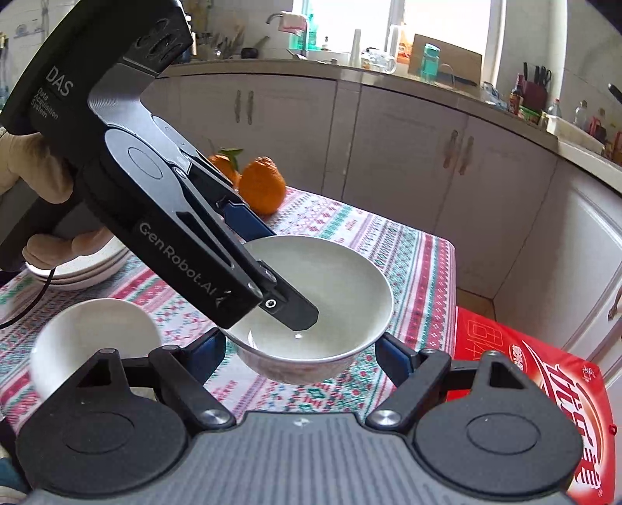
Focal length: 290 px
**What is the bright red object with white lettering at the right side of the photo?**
It appears to be a red package with white lettering printed on it.

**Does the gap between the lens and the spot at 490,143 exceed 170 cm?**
No

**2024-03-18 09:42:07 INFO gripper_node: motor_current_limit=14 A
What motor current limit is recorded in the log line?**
The recorded motor current limit is 14 A.

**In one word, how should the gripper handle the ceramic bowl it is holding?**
Gently

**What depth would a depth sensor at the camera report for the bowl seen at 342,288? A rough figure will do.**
Roughly 19 cm

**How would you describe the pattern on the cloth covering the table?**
Multicoloured geometric stripes

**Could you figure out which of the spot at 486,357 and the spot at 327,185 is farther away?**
The spot at 327,185

